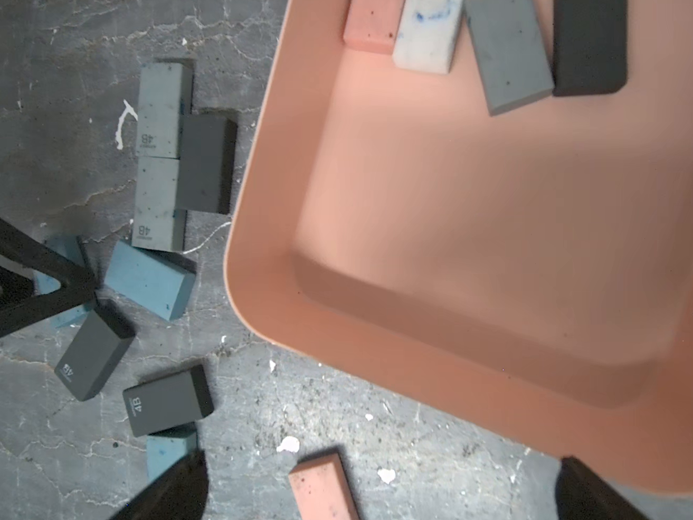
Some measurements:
I need to know whether the black eraser near (x=92, y=356) is less than 42cm from the hand's fingertips. (yes/no) yes
Looking at this frame, how far are the fingertips from the dark eraser near (x=166, y=403)? I need it in centimeters. 14.7cm
